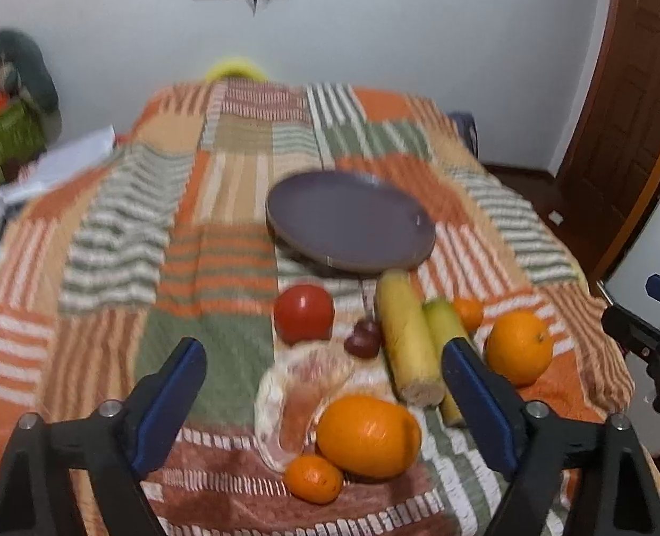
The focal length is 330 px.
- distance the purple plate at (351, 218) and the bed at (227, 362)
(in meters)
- 0.216 m
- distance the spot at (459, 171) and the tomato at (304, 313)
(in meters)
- 0.442 m
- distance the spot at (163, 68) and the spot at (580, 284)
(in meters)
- 1.535 m
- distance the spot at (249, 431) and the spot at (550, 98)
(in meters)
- 2.243 m
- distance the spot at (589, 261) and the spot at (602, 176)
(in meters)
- 0.585 m
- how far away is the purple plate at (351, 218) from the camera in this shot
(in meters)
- 0.372 m
